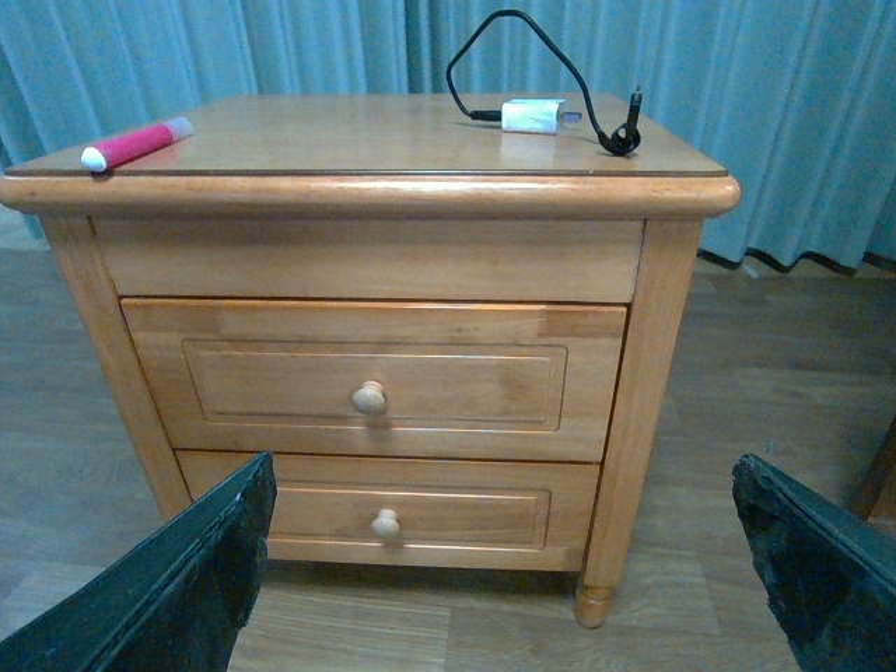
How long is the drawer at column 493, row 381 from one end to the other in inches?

about 14.4 in

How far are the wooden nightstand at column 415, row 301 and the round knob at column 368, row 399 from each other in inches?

about 3.2 in

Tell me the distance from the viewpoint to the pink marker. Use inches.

about 14.2 in

